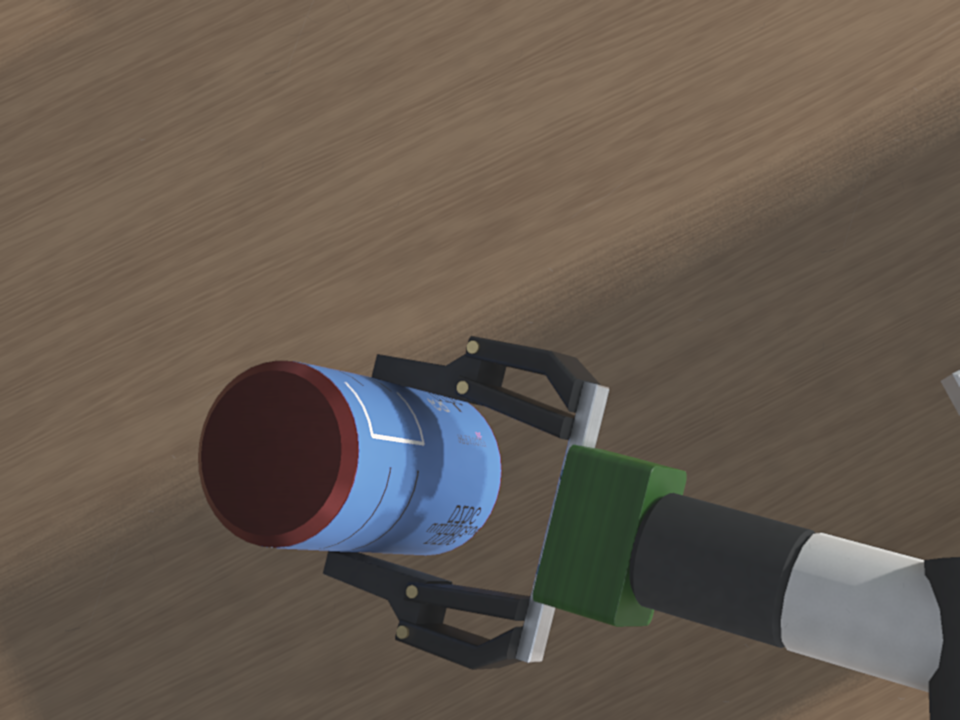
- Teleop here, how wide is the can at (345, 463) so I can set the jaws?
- roughly 6.3 centimeters
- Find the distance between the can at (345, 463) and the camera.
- roughly 67.6 centimeters
